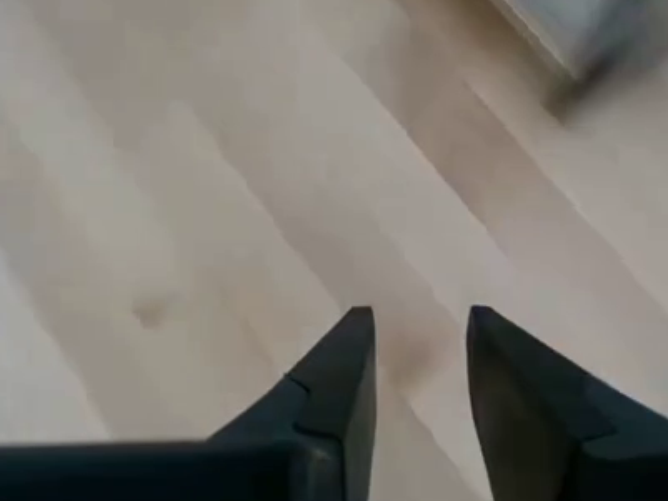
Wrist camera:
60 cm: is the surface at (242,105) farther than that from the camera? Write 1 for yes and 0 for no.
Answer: 0
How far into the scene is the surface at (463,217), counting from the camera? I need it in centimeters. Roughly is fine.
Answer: Around 30 cm
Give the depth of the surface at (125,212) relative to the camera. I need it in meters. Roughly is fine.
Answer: Around 0.33 m
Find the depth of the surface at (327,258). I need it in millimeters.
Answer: Around 312 mm
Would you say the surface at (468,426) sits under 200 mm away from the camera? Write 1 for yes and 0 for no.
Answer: 0
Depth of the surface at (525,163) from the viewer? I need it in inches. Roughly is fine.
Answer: Around 12 in
